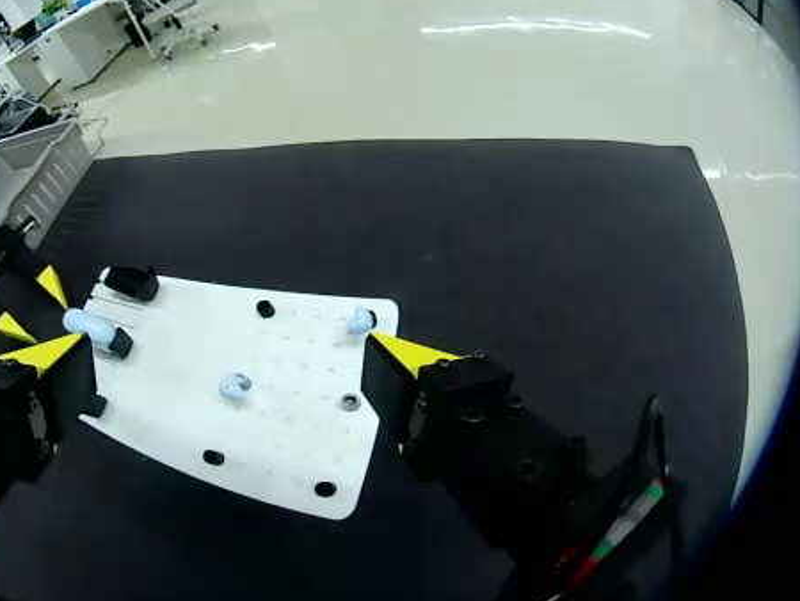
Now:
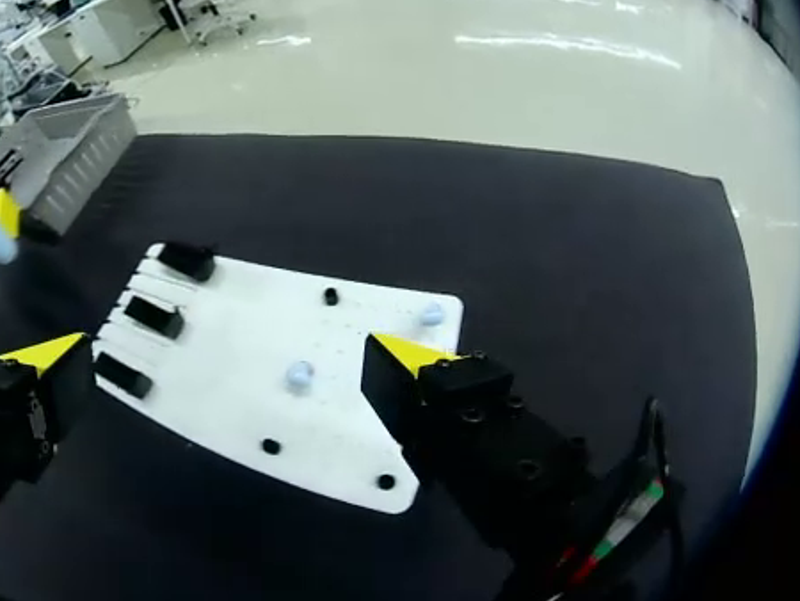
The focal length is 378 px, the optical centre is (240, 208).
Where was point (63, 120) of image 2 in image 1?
[22, 150]
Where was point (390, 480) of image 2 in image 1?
[330, 488]
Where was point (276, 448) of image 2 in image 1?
[218, 459]
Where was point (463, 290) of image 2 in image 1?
[402, 292]
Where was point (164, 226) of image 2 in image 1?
[114, 250]
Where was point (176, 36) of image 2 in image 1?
[142, 52]
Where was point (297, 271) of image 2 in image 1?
[233, 285]
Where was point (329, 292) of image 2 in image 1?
[263, 304]
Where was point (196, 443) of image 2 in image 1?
[149, 457]
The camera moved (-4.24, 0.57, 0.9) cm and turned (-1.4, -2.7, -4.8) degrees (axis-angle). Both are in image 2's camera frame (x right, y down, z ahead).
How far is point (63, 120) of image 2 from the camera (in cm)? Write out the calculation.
In image 1: (22, 150)
Lens distortion: too large to triangulate
Depth ≈ 67.2 cm
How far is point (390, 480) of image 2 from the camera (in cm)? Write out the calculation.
In image 1: (330, 488)
Lens distortion: too large to triangulate
Depth ≈ 17.4 cm
